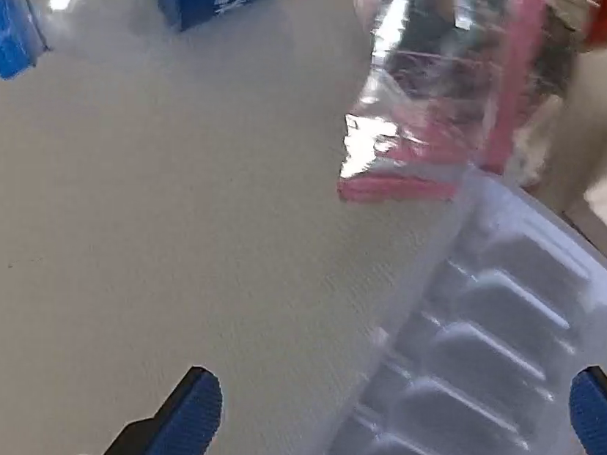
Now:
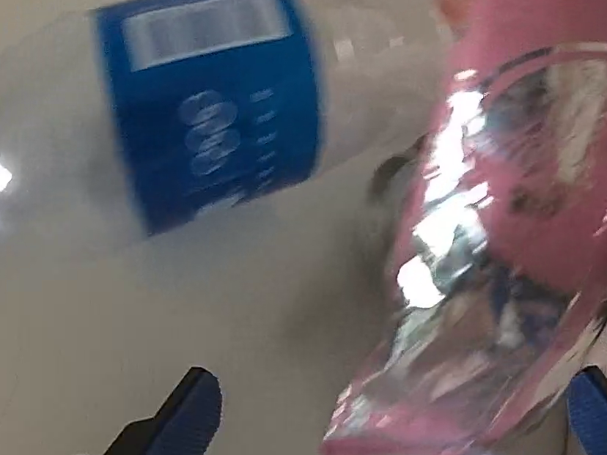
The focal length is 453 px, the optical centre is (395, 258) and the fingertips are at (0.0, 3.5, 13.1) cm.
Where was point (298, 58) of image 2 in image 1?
out of view
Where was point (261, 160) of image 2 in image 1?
out of view
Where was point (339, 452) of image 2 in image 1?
[358, 194]
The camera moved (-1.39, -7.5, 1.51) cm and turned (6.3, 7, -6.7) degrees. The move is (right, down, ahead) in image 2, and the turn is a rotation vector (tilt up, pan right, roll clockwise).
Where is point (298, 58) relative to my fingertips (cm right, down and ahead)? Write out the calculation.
In image 1: out of view, so can't triangulate
Depth ≈ 11.1 cm
Right of the camera ≈ -2.6 cm
Down from the camera ≈ -5.4 cm
From the fingertips = (right, down, depth) - fingertips = (-2.6, -5.4, 11.1) - (0.0, 3.5, 13.1) = (-2.6, -8.9, -2.0) cm
Between the fingers? no
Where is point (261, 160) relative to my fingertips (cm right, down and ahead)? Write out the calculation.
In image 1: out of view, so can't triangulate
Depth ≈ 11.4 cm
Right of the camera ≈ -3.6 cm
Down from the camera ≈ -2.6 cm
From the fingertips = (right, down, depth) - fingertips = (-3.6, -2.6, 11.4) - (0.0, 3.5, 13.1) = (-3.6, -6.1, -1.7) cm
Between the fingers? no
